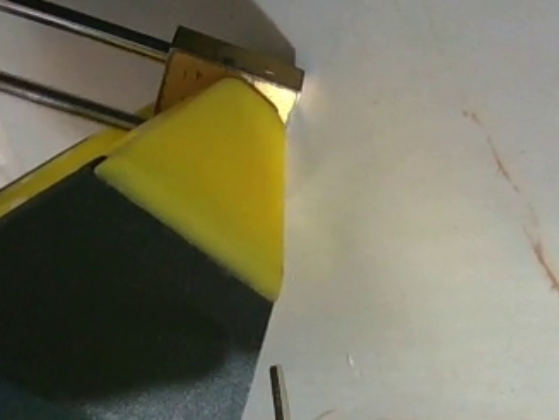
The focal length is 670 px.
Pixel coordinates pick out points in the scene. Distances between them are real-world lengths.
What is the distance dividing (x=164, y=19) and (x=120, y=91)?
0.129 feet

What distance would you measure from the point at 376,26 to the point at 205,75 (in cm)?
3.4

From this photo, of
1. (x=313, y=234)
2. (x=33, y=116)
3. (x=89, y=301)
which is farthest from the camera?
(x=33, y=116)

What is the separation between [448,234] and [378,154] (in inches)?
0.80

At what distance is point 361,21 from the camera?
122mm

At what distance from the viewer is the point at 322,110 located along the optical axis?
0.447 feet

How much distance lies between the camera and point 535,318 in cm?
10.8

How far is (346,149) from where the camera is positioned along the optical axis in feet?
0.439

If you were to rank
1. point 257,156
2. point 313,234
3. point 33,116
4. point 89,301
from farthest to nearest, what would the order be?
point 33,116, point 313,234, point 257,156, point 89,301

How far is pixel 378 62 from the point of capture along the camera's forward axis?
0.121m

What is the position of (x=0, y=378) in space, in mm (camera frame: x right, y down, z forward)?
(-40, 24, 96)

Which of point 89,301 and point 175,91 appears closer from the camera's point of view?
point 89,301

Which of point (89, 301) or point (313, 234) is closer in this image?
point (89, 301)

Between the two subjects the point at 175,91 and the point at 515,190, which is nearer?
the point at 515,190

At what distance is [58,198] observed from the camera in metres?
0.097

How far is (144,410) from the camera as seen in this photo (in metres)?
0.102

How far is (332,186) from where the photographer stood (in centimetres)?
14.0

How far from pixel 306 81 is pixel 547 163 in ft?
0.179

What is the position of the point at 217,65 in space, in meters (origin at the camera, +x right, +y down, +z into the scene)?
(-0.012, -0.027, 0.129)

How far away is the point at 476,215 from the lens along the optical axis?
11.3 cm

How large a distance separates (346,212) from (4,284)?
0.069m

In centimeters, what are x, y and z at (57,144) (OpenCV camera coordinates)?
(-8.7, -2.5, 26.7)

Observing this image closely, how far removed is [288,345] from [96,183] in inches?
3.48
